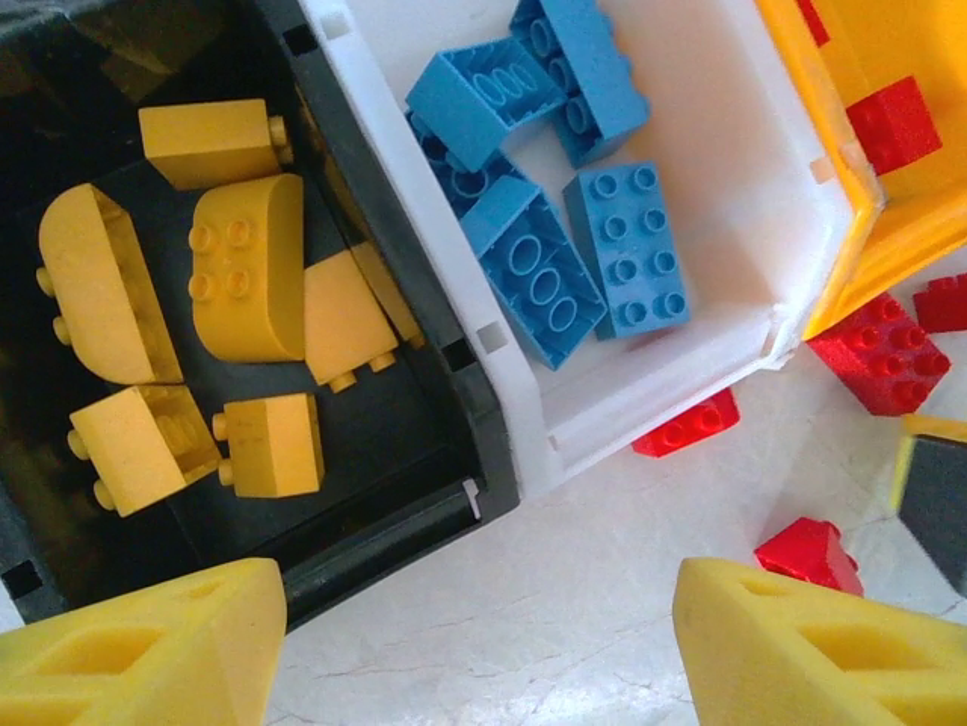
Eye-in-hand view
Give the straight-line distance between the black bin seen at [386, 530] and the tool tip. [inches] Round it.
4 in
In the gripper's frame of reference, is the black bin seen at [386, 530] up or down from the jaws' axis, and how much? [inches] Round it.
down: 2 in
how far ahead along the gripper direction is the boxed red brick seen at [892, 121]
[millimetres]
183 mm
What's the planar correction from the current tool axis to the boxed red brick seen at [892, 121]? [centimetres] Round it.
right: 16 cm, up: 6 cm
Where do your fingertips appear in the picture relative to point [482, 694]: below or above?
above
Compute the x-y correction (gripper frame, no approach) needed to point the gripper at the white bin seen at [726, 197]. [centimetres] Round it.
right: 9 cm, up: 3 cm
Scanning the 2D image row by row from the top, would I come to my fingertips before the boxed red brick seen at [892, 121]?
no
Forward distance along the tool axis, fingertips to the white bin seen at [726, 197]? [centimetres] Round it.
15 cm
